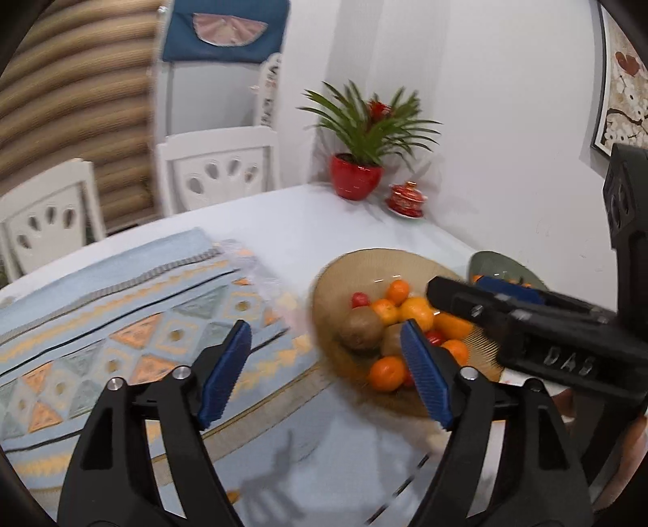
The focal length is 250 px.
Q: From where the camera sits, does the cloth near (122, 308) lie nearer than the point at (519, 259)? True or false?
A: True
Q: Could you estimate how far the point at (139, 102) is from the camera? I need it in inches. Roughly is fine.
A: 38 in
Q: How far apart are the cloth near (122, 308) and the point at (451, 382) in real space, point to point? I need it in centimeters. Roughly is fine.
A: 37 cm
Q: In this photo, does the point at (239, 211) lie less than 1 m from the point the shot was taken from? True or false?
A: True
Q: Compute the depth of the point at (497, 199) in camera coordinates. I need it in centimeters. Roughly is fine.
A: 52 cm
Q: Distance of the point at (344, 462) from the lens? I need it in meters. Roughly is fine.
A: 0.18 m
